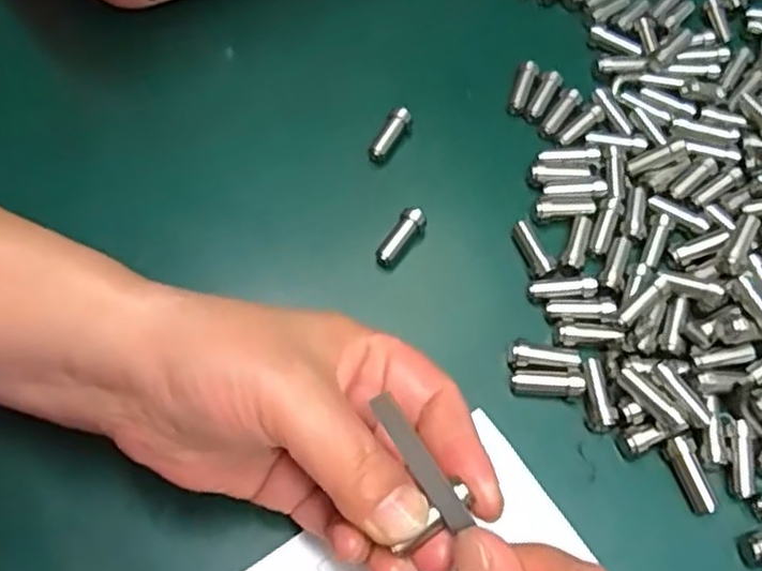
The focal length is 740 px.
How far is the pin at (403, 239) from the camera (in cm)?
31.4
